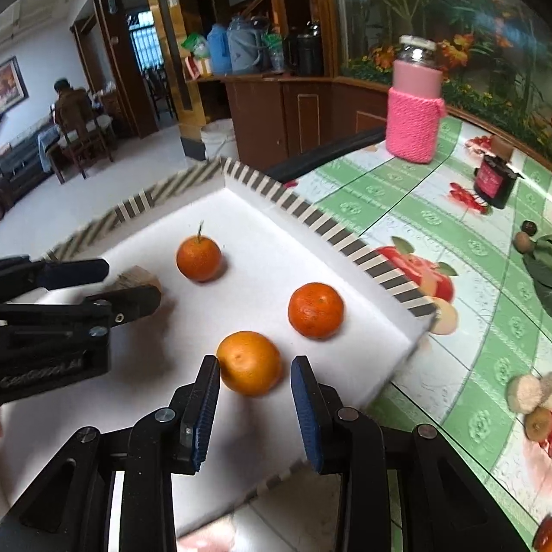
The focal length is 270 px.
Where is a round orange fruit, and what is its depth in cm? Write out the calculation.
Pixel: (199, 256)
Edges: (183, 241), (215, 276)
Size in pixels = √((215 - 183)² + (276 - 241)²) = 47 px
Physical size ≈ 3.2 cm
Depth = focal length × physical size / size in pixels = 270 × 3.2 / 47 = 18.4 cm
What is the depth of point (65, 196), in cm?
218.5
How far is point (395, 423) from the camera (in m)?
0.124
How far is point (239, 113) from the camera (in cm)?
126.4
